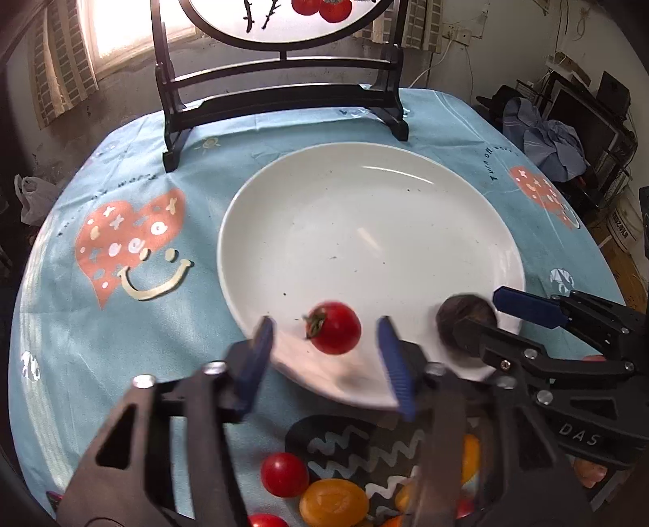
1. Which one is farther, camera-wise: point (228, 383) or point (231, 303)?
Probably point (231, 303).
2. Distance to point (469, 268) exceeds distance to point (127, 315) by how much?
It's 0.043m deeper.
3. Okay, point (220, 144) versus point (172, 305): which one's closer to the camera?
Point (172, 305), it seems.
4. the depth at point (268, 384)?
It's about 0.143m away.
